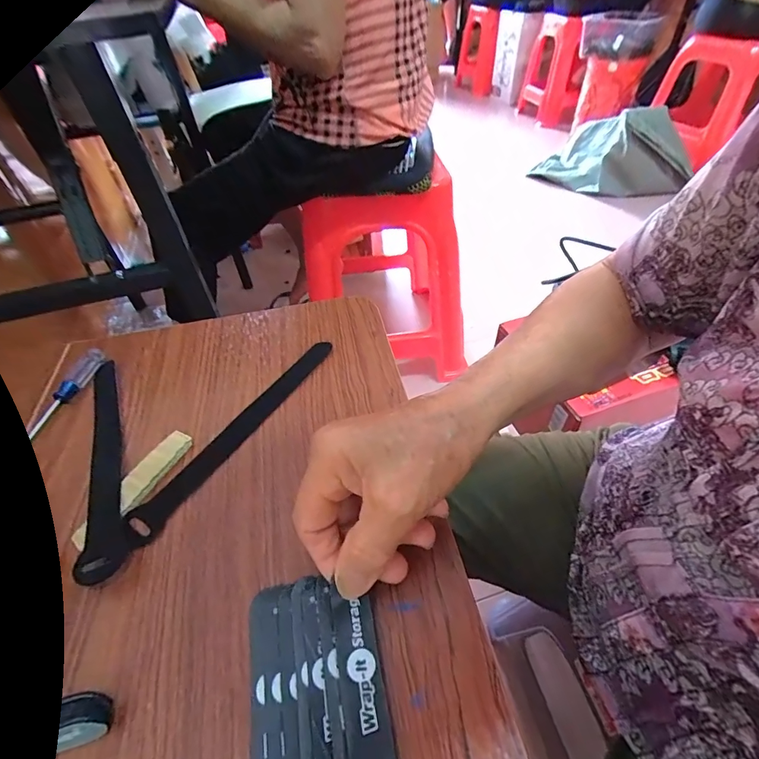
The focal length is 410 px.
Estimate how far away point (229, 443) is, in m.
0.30
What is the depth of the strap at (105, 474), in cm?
28.8
